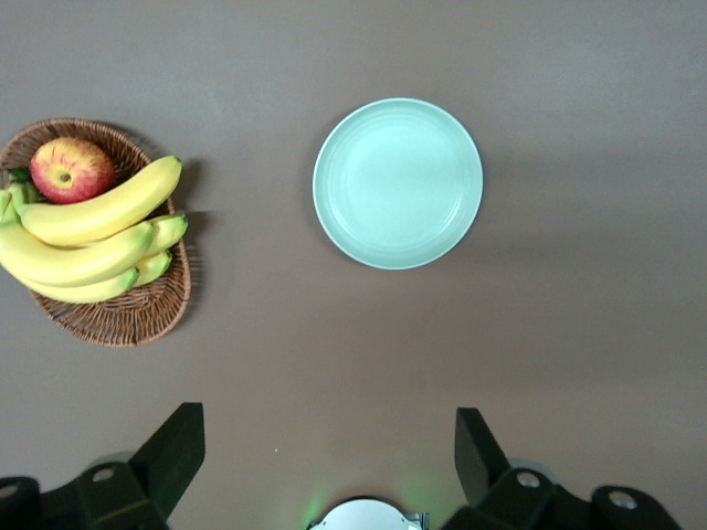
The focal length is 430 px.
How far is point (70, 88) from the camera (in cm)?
48.2
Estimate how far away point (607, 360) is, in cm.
60.8
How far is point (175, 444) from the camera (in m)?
0.127
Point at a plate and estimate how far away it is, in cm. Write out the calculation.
Position in the image: (397, 183)
Edges: (398, 98), (398, 269)
Apparent span = 269 - 98 = 171 px
Physical span ≈ 19.9 cm
Depth = focal length * physical span / apparent span = 430 * 19.9 / 171 = 50.0 cm
